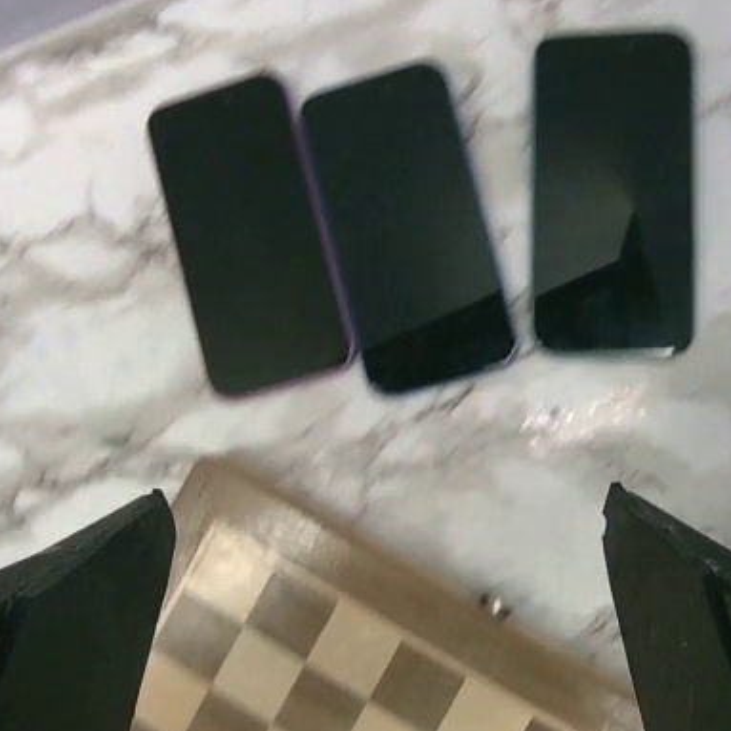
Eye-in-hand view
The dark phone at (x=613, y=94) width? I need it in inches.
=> approx. 3 in
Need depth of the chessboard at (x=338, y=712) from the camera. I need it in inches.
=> approx. 12 in
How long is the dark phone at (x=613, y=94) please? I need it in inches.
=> approx. 6 in
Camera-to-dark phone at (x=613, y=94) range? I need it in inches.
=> approx. 13 in
